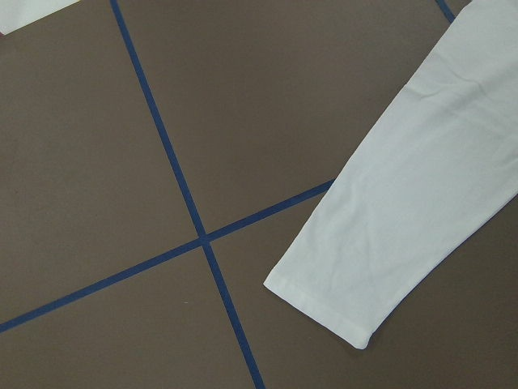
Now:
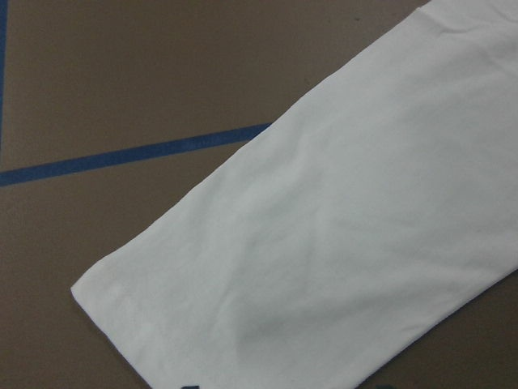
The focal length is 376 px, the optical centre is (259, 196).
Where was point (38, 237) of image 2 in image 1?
[238, 263]
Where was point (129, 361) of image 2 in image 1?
[299, 309]
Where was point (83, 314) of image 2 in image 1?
[272, 293]
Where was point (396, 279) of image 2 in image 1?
[411, 251]
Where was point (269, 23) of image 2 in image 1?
[318, 115]
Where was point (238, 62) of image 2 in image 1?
[307, 145]
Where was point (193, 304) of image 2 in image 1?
[320, 280]
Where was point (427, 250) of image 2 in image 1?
[424, 234]
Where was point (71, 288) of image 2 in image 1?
[263, 283]
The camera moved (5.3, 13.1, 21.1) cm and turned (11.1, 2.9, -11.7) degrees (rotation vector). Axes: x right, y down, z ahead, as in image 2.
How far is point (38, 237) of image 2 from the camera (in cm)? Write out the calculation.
Match in image 1: (238, 263)
Lens distortion: small
With the camera's turn undone = (238, 263) rotated by (-11.1, -2.9, 11.7) degrees = (196, 334)
Disparity in x = 196 - 38 = 158 px
Pixels from centre = 196 - 259 = -63 px
Depth = (focal length * move right - pixels from centre * move ahead) / disparity = (376 * 5.3 - (-63) * 21.1) / 158 = (1992.8 - (-1329.3)) / 158 = 3322.1 / 158 = 21.0 cm
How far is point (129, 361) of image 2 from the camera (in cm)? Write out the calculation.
Match in image 1: (299, 309)
Lens distortion: small
With the camera's turn undone = (299, 309) rotated by (-11.1, -2.9, 11.7) degrees = (249, 398)
Disparity in x = 249 - 129 = 120 px
Pixels from centre = 249 - 259 = -10 px
Depth = (focal length * move right - pixels from centre * move ahead) / disparity = (376 * 5.3 - (-10) * 21.1) / 120 = (1992.8 - (-211)) / 120 = 2203.8 / 120 = 18.4 cm
